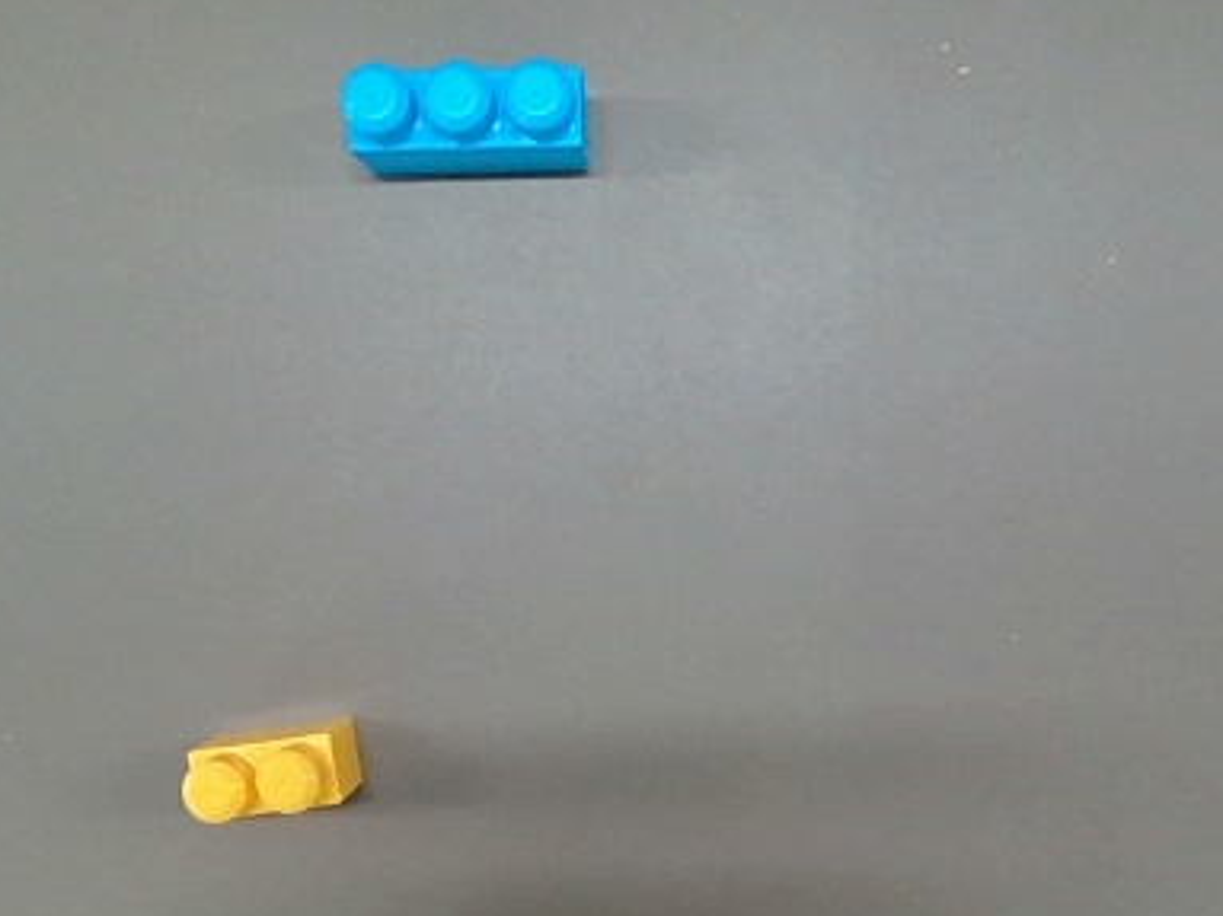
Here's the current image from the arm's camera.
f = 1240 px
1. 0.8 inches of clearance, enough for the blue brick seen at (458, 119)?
no
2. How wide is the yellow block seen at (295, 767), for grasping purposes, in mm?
Somewhere near 32 millimetres.
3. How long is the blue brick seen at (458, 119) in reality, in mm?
It comes to about 94 millimetres.
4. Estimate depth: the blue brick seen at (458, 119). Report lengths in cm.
The blue brick seen at (458, 119) sits about 48.6 centimetres away.
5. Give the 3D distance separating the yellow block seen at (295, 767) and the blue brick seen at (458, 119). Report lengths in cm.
Around 26.9 centimetres.
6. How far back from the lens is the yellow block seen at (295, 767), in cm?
The camera is 51.2 centimetres from the yellow block seen at (295, 767).
